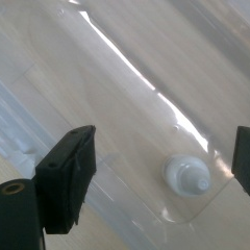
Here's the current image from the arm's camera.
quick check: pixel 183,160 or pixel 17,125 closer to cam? Pixel 17,125.
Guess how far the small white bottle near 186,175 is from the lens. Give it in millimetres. Approximately 210 mm.
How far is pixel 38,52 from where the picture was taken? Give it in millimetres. Approximately 228 mm.
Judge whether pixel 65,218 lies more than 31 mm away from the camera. Yes.
